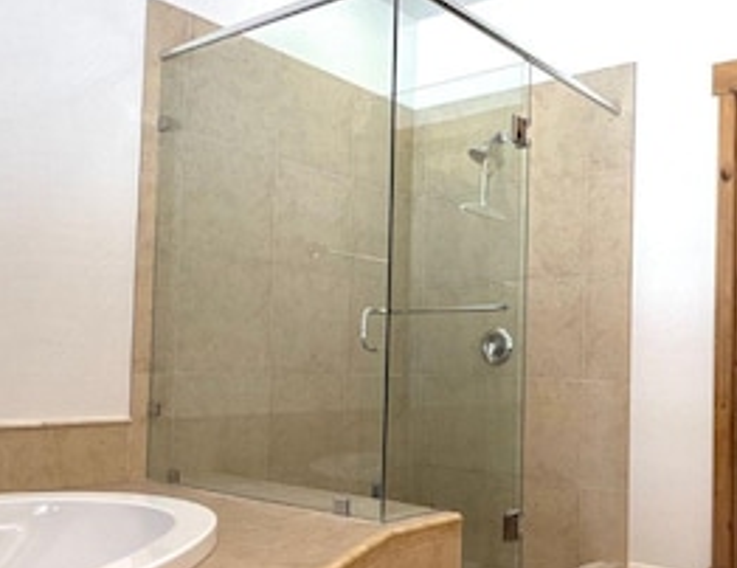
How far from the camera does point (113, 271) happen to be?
91.2 inches

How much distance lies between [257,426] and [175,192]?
807mm

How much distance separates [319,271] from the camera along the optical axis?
257 cm

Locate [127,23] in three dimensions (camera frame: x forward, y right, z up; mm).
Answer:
(2423, -743, 780)

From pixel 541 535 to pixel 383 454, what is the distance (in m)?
1.06

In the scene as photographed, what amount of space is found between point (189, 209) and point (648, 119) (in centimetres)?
176

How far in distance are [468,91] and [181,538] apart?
1.90 meters

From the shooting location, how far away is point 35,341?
211cm

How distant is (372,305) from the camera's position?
2.42 m

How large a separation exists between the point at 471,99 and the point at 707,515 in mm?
1705

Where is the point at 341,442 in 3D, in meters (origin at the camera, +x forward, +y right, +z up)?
(2.28, -0.08, -0.50)

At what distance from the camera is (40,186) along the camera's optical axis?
216 cm

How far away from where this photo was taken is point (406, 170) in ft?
8.19

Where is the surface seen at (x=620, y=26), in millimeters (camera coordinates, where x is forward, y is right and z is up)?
(3105, 976, 974)

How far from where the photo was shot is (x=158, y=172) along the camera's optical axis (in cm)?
246

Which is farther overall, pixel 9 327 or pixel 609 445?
pixel 609 445

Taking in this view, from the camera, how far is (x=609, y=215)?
299 cm

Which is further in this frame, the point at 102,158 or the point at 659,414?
the point at 659,414

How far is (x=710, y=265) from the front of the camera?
2.75m

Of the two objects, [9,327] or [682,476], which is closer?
[9,327]

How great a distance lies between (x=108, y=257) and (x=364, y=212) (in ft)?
2.66
